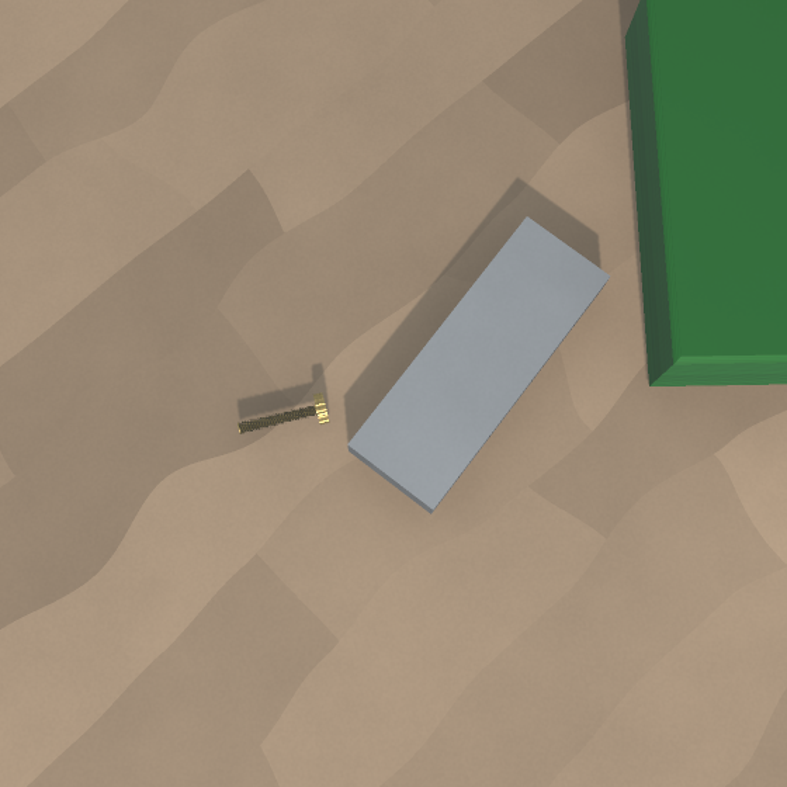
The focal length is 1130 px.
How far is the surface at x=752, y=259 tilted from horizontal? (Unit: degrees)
0 degrees
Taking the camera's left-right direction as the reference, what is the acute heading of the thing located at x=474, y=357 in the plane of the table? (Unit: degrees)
53 degrees
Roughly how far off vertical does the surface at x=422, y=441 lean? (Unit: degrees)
90 degrees
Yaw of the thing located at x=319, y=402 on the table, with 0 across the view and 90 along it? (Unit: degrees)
14 degrees
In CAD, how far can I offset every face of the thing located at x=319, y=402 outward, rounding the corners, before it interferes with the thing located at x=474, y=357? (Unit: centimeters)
0.7 centimeters
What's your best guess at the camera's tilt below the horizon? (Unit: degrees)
78 degrees
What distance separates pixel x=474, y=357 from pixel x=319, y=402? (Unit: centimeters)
3.6 centimeters
